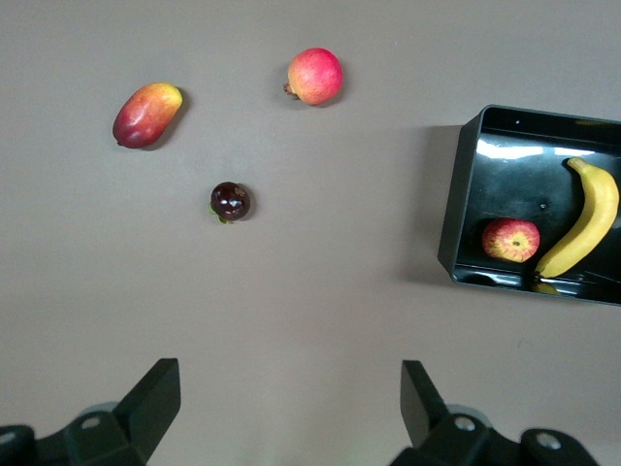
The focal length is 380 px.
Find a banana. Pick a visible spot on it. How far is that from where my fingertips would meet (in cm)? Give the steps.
Where the fingertips would meet: at (289, 379), depth ≈ 16.4 cm
Banana: at (598, 216), depth ≈ 55.6 cm
Forward = object depth - fingertip depth = 55.6 - 16.4 = 39.2 cm
Right of the fingertips ≈ 43.5 cm
Down from the fingertips ≈ -9.4 cm
Straight-line distance = sqrt(forward^2 + right^2 + down^2) = sqrt(39.2^2 + 43.5^2 + (-9.4)^2) = 59.3 cm
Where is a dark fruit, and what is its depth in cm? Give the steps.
Pixel: (229, 204)
Edge pixels: (216, 186), (243, 215)
Span in pixels = sqrt((243 - 216)^2 + (215 - 186)^2) = 40 px
Physical span ≈ 6.0 cm
Distance = focal length * physical span / span in pixels = 380 * 6.0 / 40 = 57.0 cm
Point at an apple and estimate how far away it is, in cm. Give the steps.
Pixel: (509, 238)
Edge pixels: (507, 259), (514, 218)
Span in pixels = sqrt((514 - 507)^2 + (259 - 218)^2) = 42 px
Physical span ≈ 6.2 cm
Distance = focal length * physical span / span in pixels = 380 * 6.2 / 42 = 56.1 cm
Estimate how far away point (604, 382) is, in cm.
63.9
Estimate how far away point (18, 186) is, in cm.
63.0
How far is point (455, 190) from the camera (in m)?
0.562
